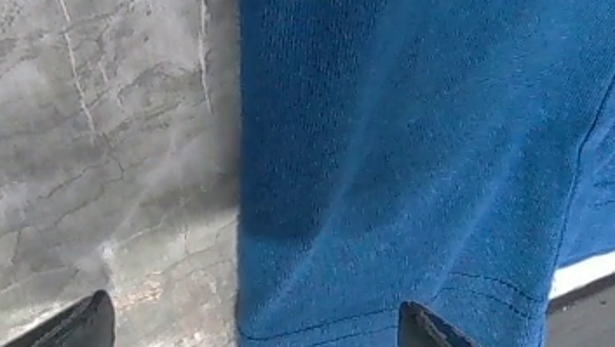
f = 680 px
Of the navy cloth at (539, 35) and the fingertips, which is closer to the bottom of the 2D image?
The fingertips.
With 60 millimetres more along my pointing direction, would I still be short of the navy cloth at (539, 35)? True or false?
False.
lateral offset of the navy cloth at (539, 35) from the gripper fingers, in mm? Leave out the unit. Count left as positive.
-61
